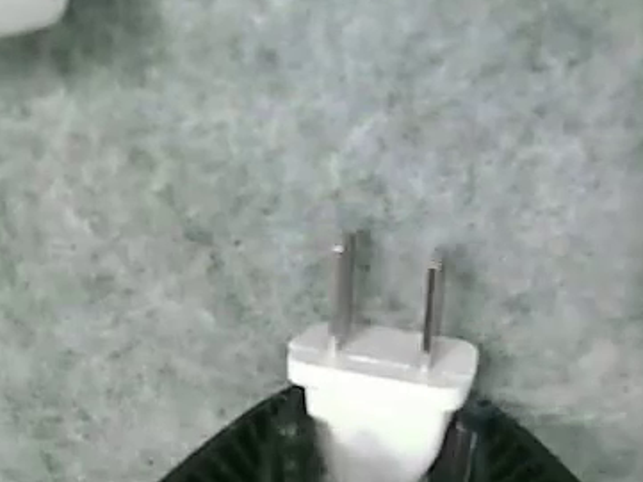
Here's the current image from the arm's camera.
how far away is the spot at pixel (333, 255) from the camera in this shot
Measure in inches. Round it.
5in

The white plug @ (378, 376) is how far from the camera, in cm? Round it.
11cm

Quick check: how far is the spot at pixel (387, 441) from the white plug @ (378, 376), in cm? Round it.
1cm

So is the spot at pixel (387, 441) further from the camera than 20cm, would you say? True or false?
false

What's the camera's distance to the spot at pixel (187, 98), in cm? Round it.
11cm

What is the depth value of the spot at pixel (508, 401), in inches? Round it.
5in

